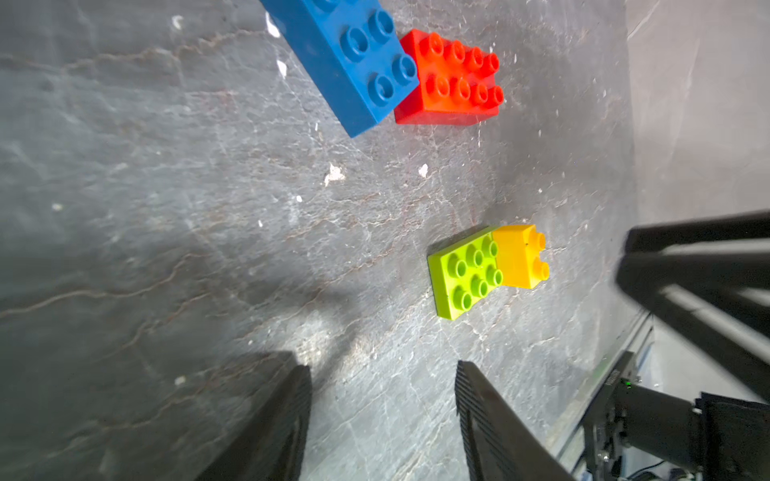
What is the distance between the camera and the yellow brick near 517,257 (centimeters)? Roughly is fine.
15 centimeters from the camera.
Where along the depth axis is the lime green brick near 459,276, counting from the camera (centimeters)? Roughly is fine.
It's roughly 13 centimeters from the lens.
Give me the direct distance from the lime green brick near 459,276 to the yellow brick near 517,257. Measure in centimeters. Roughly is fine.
My estimate is 4 centimeters.
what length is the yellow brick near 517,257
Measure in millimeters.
That's around 33 millimeters.
